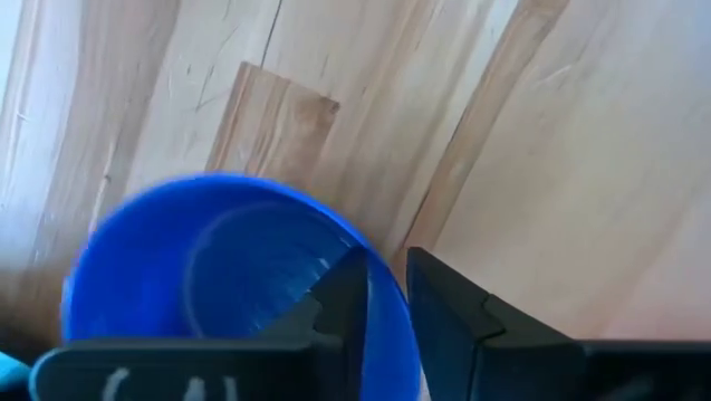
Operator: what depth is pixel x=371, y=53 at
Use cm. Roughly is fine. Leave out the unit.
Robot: 14
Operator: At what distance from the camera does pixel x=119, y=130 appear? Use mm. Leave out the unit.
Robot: 163
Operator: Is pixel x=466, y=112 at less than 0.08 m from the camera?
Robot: No.
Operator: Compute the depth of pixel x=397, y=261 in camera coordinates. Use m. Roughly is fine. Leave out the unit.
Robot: 0.16
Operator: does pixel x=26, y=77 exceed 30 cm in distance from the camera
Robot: No.
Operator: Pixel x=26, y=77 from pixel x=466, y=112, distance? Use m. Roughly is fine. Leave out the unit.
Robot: 0.20
